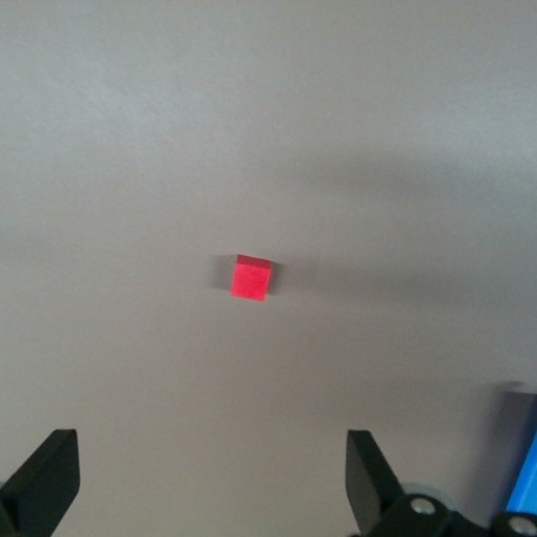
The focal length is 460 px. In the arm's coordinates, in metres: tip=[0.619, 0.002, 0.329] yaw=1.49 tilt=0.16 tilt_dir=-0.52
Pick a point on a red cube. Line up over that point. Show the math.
Red cube: pixel (250, 277)
Spot straight below the gripper: (251, 281)
Gap right in the picture: about -0.001 m
Gap up in the picture: about 0.003 m
Picture right, in the arm's axes = (cos(yaw), sin(yaw)) = (cos(1.49), sin(1.49)) = (0.081, 0.997)
Picture up, in the arm's axes = (-sin(yaw), cos(yaw)) = (-0.997, 0.081)
Move = gap right * picture right + gap up * picture up = -0.001 * (0.081, 0.997) + 0.003 * (-0.997, 0.081) = (-0.003, -0.001) m
Goal = tip + move = (0.619, 0.002) + (-0.003, -0.001) = (0.616, 0.001) m
Length of the move = sqrt((-0.003)^2 + (-0.001)^2) = 0.003 m
Already lined up (within 0.02 m)? 0.003 < 0.02, so yes
